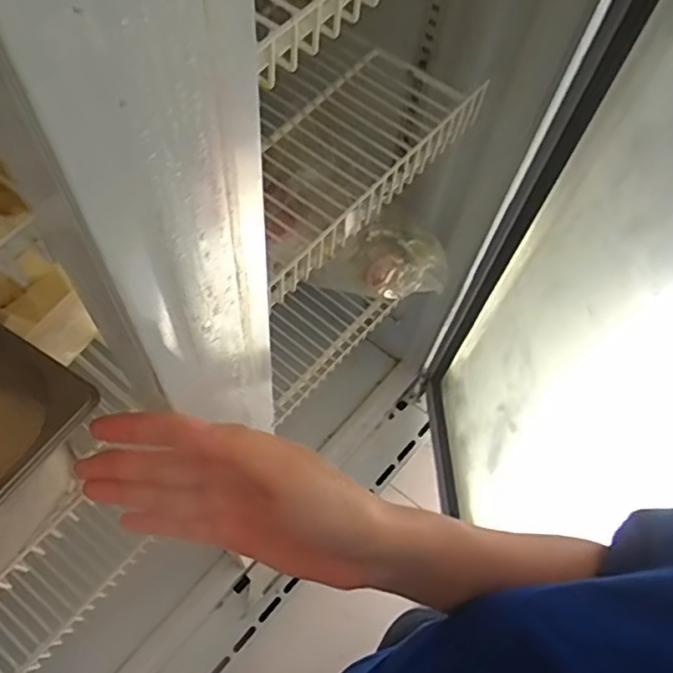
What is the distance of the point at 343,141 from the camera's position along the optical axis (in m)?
0.59

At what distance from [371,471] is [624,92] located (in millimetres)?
637

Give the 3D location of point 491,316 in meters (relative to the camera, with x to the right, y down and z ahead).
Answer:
(0.193, -0.021, 0.811)

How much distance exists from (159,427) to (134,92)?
167 mm

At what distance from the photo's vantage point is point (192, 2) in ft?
0.57

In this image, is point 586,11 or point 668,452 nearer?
point 586,11

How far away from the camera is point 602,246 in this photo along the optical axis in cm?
56.5

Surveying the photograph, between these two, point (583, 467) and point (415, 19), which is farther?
point (583, 467)

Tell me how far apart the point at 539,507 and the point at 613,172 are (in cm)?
39.8

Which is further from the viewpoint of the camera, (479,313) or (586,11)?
(479,313)

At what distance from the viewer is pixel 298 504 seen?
0.897 ft

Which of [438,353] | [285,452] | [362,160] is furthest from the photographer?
[438,353]

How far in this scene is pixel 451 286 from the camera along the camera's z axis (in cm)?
84.8

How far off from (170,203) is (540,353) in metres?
0.55

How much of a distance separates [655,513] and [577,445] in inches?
12.34

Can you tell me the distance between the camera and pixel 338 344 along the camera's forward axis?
746mm

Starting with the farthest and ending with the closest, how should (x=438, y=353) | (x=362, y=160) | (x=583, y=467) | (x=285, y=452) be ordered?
(x=438, y=353)
(x=583, y=467)
(x=362, y=160)
(x=285, y=452)

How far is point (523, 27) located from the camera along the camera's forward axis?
56.3 centimetres

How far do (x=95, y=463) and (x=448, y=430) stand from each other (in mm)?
737

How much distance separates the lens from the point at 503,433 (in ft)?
2.54

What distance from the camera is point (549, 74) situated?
1.918 feet

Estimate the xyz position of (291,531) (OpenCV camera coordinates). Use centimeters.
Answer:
(-2.1, 9.2, 27.8)

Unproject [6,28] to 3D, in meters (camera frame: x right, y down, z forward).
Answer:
(-0.074, -0.068, 0.138)
